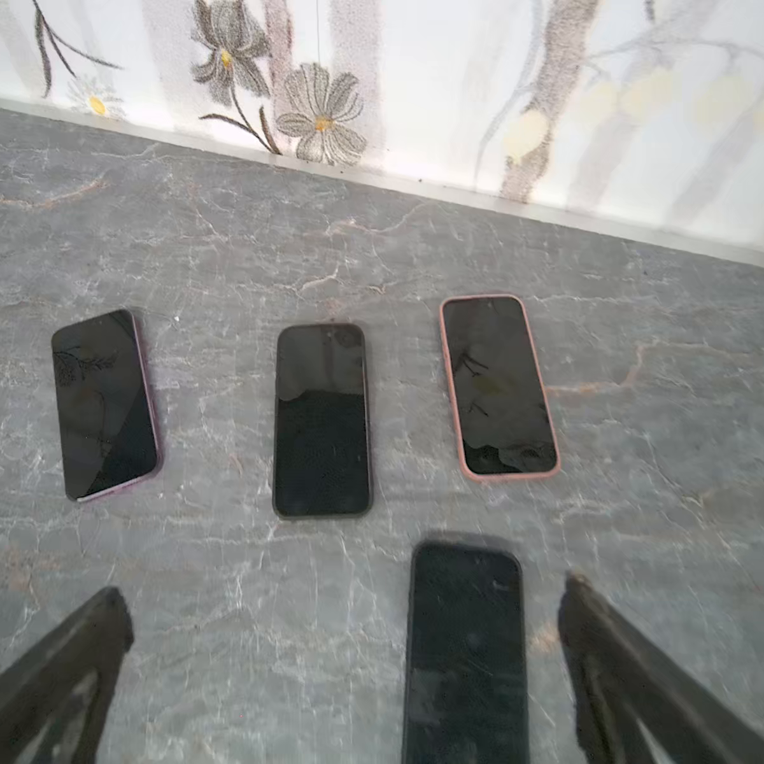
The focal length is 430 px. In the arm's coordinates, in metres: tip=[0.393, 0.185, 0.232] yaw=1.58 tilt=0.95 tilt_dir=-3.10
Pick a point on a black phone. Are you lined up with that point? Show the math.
Black phone: at (464, 648)
Spot straight below the gripper: (350, 611)
Offset right in the image ≈ 0.072 m
Offset up in the image ≈ -0.020 m
Image right, in the arm's axes = (cos(yaw), sin(yaw)) = (cos(1.58), sin(1.58)) = (-0.009, 1.000)
Image up, in the arm's axes = (-sin(yaw), cos(yaw)) = (-1.000, -0.009)
Move = offset right × image right + offset up × image up = 0.072 × (-0.009, 1.000) + (-0.020) × (-1.000, -0.009) = (0.019, 0.072) m
New position = tip + move = (0.393, 0.185) + (0.019, 0.072) = (0.412, 0.257) m
Length of the move = √(0.019² + 0.072²) = 0.074 m
Lined up (within 0.02 m)? 0.074 ≥ 0.02, so no
